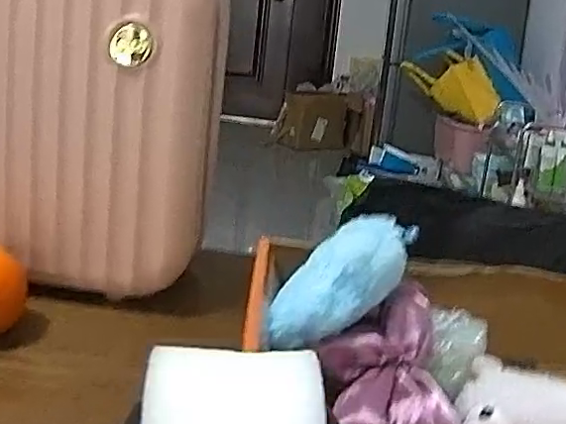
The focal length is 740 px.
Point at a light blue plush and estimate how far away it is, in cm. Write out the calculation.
Location: (340, 280)
Edges: (310, 253), (362, 317)
Size in the image = √((362 − 310)² + (317 − 253)²) = 82 px
Physical size ≈ 4.1 cm
Depth = focal length × physical size ÷ size in the image = 740 × 4.1 ÷ 82 = 37.0 cm
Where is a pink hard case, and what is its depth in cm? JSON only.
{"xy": [13, 112], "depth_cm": 45.6}
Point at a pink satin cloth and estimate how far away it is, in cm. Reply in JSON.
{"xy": [390, 374], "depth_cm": 34.3}
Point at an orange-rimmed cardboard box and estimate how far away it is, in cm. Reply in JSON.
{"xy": [262, 289], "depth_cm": 37.3}
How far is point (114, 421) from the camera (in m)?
0.377
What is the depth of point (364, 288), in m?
0.348
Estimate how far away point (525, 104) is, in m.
2.262
